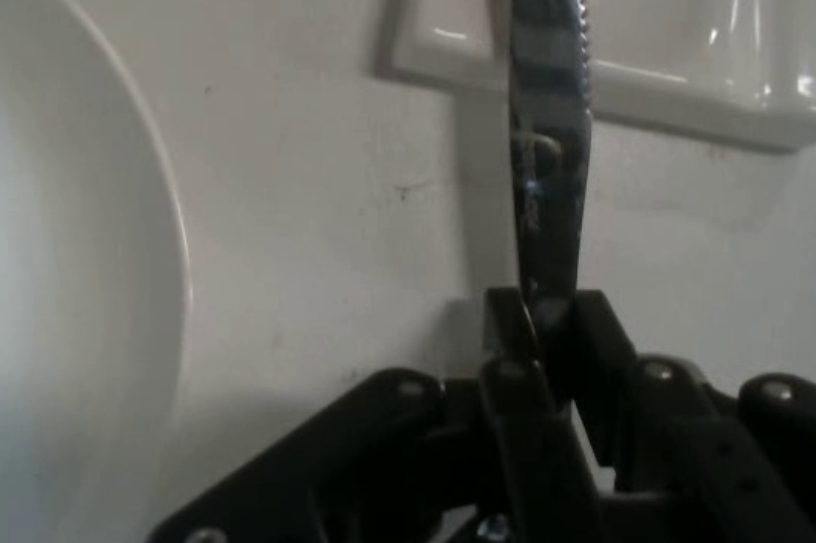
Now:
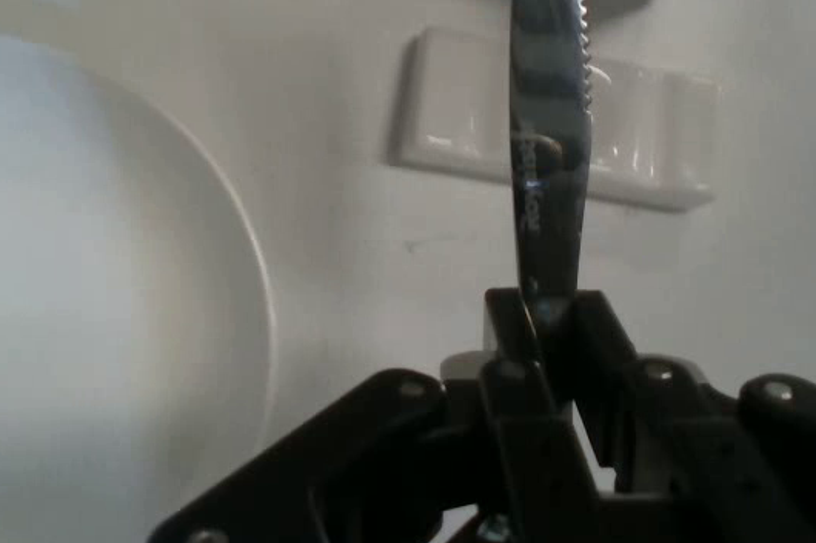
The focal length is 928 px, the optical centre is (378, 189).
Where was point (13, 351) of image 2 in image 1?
out of view
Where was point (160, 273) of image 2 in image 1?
[38, 221]
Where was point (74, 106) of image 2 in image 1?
out of view
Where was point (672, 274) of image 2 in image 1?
[772, 240]
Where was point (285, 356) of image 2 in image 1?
[220, 344]
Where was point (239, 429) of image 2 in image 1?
[142, 452]
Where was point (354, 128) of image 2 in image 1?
[327, 23]
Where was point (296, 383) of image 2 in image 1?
[235, 384]
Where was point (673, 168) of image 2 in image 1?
[786, 84]
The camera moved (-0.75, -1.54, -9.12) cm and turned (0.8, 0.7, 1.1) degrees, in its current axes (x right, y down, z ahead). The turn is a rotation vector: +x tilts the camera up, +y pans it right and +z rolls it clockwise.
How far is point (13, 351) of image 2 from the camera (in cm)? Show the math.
Same point in image 1: out of view, so can't triangulate
Depth by eye ≈ 28.8 cm
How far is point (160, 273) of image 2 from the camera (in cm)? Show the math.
Same point in image 1: (38, 221)
Lens distortion: small
With the camera's turn undone = (38, 221) rotated by (-0.8, -0.7, -1.1) degrees = (26, 241)
Parallax in x = 26 - 160 = -134 px
Pixels from centre = 26 - 378 = -352 px
Depth = (focal length × move right - pixels from centre × move ahead) / parallax = (928 × (-0.75) - (-352) × (-9.12)) / (-134) = (-696 - 3210.24) / (-134) = -3906.24 / (-134) = 29.2 cm
